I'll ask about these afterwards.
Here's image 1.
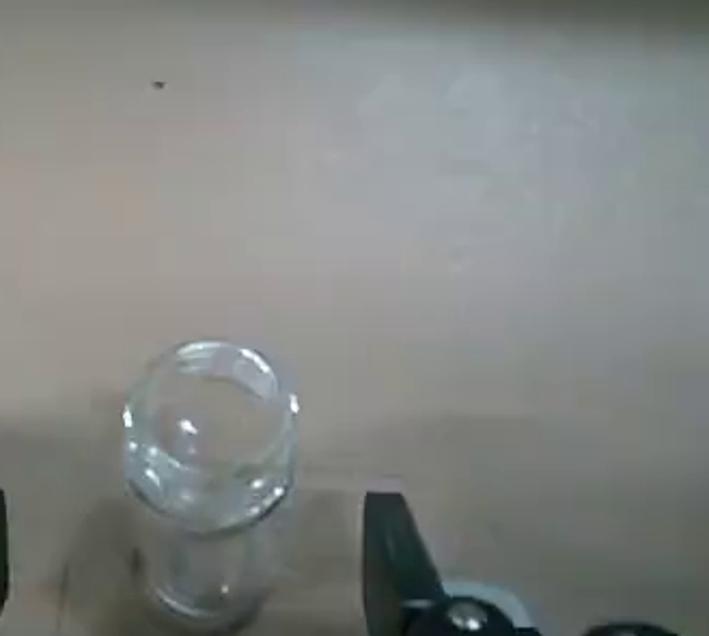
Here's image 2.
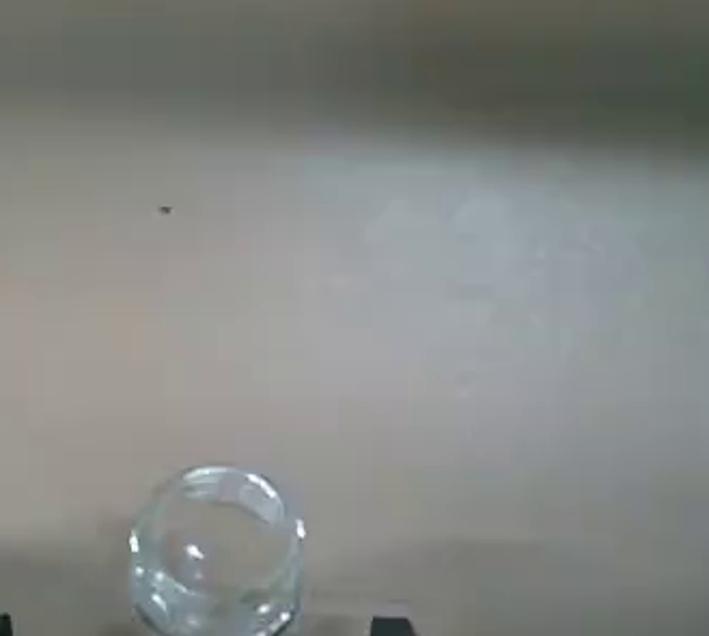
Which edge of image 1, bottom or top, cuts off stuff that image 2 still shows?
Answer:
top
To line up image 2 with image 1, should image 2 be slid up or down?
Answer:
up
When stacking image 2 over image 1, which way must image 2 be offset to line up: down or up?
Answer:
up
